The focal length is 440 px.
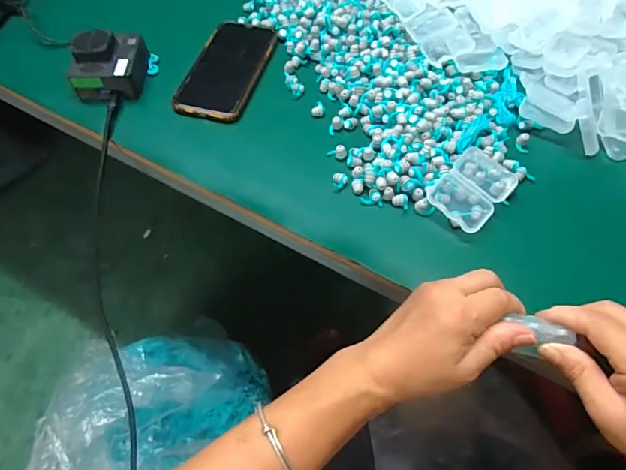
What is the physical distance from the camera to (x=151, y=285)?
3.760ft

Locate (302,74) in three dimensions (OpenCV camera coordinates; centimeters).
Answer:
(-1.2, -18.8, 51.4)

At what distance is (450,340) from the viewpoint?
0.929ft

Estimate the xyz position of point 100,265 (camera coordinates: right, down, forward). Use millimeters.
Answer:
(-517, 74, 1066)

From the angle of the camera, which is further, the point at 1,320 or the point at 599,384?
the point at 1,320

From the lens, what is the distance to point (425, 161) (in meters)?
0.42

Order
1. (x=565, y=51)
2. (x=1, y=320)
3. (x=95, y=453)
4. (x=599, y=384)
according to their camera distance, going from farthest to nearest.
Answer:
(x=1, y=320) > (x=95, y=453) > (x=565, y=51) > (x=599, y=384)

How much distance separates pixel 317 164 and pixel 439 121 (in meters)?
0.13

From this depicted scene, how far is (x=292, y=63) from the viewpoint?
516mm

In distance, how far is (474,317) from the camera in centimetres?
28.9

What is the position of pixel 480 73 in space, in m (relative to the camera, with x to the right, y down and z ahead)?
(0.193, -0.186, 0.505)

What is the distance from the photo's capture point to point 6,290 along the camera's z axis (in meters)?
1.21

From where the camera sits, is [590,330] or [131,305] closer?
[590,330]

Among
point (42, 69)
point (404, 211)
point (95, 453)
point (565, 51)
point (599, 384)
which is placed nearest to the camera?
point (599, 384)

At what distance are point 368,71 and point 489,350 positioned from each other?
1.078ft

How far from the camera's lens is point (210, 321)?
1040 millimetres

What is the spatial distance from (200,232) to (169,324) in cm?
25.8

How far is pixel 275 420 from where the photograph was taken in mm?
289

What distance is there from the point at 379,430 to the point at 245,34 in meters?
0.61

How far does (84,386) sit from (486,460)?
0.63m

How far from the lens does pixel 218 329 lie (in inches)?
40.83

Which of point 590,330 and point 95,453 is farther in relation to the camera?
point 95,453

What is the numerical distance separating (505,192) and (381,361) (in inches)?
8.41
